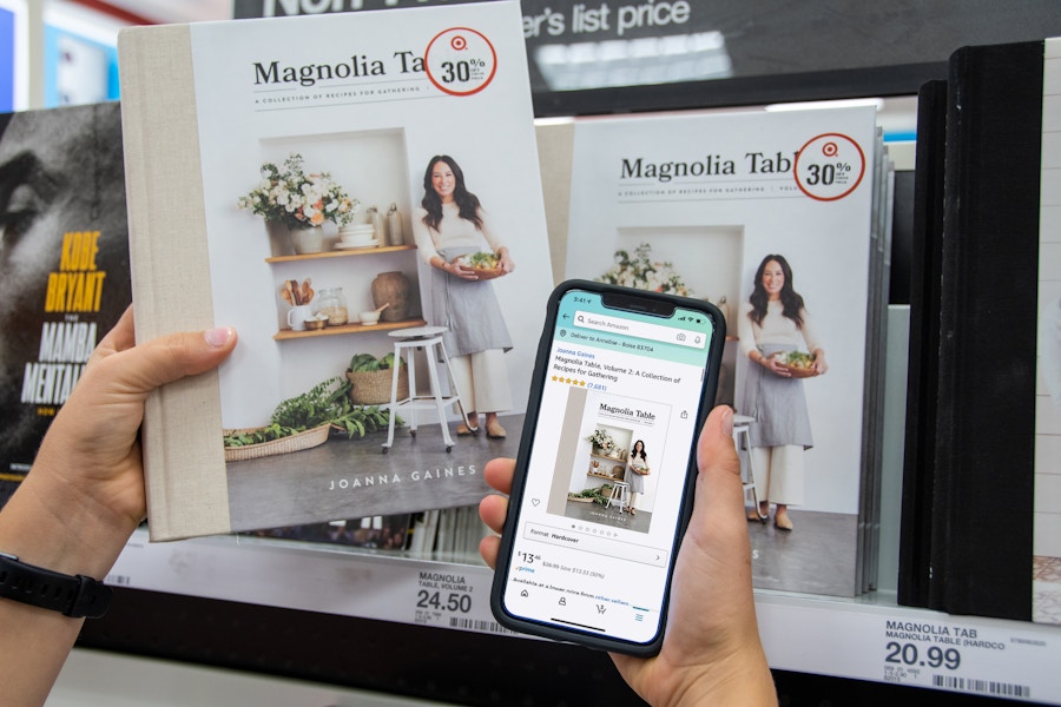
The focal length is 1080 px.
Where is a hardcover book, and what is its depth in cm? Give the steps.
Pixel: (999, 338)
Opposite edges: (989, 612), (1003, 46)
Span in pixels = √((1003 - 989)² + (612 - 46)²) = 566 px
True span ≈ 24.1 cm
Distance = focal length · true span / span in pixels = 1080 · 24.1 / 566 = 46.0 cm
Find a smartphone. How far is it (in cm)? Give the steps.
Pixel: (607, 464)
Opposite edges: (572, 641), (643, 291)
Span in pixels = √((643 - 572)² + (641 - 291)²) = 357 px
True span ≈ 16.3 cm
Distance = focal length · true span / span in pixels = 1080 · 16.3 / 357 = 49.3 cm
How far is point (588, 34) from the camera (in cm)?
61.6
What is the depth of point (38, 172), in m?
0.613
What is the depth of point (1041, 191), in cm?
45.6
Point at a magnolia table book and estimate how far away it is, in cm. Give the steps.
Pixel: (732, 261)
Opposite edges: (693, 116), (859, 589)
Span in pixels = √((859 - 693)² + (589 - 116)²) = 501 px
True span ≈ 24.6 cm
Distance = focal length · true span / span in pixels = 1080 · 24.6 / 501 = 53.0 cm
